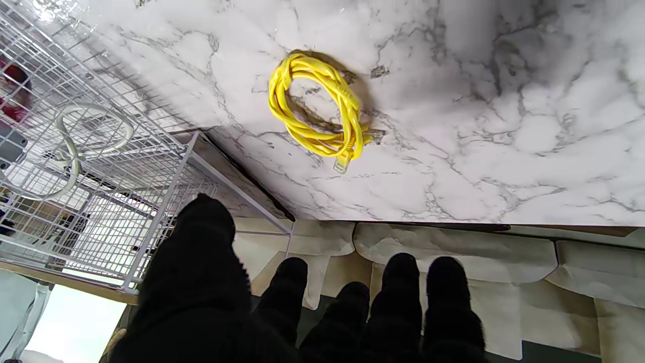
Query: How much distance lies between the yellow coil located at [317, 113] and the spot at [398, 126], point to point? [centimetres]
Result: 7.3 centimetres
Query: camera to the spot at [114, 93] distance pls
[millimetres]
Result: 276 millimetres
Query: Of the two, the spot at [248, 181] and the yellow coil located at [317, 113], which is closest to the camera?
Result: The yellow coil located at [317, 113]
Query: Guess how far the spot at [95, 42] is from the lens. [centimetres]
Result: 21.9 centimetres
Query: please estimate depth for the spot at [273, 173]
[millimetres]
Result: 368 millimetres
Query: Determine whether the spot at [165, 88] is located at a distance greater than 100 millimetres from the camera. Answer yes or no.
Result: Yes
